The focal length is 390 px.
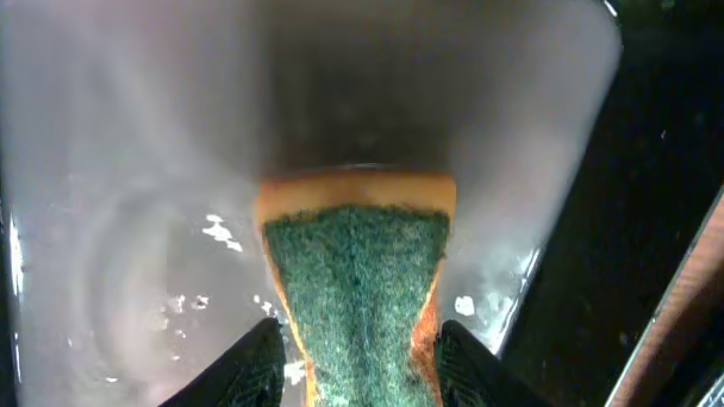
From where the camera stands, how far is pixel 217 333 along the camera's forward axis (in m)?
0.136

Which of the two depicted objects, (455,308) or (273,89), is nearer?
(273,89)

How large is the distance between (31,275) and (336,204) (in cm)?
11.2

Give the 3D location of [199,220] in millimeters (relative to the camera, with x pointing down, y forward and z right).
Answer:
(5, 122, -52)

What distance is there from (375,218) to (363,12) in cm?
5.8

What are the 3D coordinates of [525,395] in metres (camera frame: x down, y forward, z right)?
(0.030, 0.060, 0.026)

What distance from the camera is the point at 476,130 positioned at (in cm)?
11.7

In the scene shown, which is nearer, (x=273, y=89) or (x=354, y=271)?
(x=354, y=271)

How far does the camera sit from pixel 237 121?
0.370ft

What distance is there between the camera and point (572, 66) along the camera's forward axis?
11.2cm

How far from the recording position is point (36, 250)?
12.3cm

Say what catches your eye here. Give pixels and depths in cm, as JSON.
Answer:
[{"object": "small rectangular tray", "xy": [120, 167], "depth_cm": 11.5}]

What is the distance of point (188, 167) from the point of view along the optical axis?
11.6 cm

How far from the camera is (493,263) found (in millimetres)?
132

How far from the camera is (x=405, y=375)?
0.305 ft

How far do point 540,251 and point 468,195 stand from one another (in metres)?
0.034

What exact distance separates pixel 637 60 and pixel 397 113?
0.221ft

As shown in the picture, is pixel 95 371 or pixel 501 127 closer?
pixel 501 127
